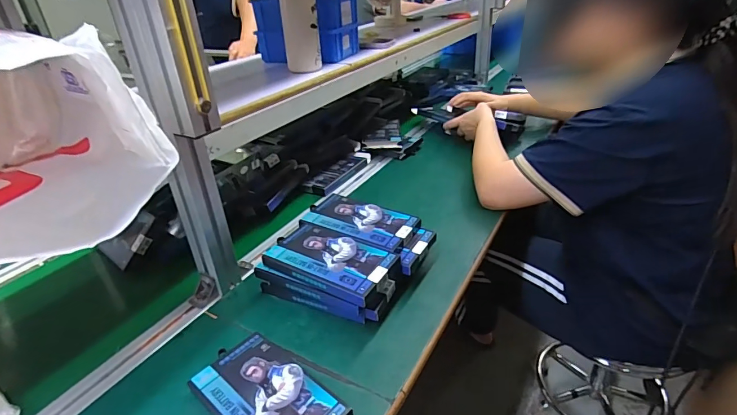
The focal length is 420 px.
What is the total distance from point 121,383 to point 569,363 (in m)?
1.169

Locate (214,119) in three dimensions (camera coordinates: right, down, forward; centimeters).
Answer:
(-17.7, -10.1, 48.1)

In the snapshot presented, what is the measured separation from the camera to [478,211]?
0.800 m

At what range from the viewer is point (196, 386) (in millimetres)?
461

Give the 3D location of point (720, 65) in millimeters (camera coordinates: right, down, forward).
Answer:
(548, -221, 649)

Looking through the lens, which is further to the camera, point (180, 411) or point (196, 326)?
point (196, 326)

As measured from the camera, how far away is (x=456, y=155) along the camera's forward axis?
101.9cm

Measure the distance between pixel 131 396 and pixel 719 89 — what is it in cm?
92.7

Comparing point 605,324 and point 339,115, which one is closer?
point 605,324

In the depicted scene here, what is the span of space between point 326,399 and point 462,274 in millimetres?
282

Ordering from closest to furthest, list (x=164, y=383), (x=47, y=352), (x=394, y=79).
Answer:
(x=164, y=383) < (x=47, y=352) < (x=394, y=79)

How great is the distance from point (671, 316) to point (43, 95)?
3.174ft

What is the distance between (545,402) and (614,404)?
0.918 feet

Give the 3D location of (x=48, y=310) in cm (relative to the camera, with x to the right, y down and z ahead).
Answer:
(-58.8, 18.9, 76.4)

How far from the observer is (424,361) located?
0.502 metres

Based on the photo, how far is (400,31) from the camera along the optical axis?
131.2cm

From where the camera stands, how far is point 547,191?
0.710 metres

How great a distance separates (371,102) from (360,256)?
0.679 m

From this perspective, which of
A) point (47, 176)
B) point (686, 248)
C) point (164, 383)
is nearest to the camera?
point (47, 176)

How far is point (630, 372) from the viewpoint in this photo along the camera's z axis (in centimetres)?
93.5

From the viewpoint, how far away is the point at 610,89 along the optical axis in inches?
29.48

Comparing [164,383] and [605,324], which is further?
[605,324]

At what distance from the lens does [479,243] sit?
703 mm
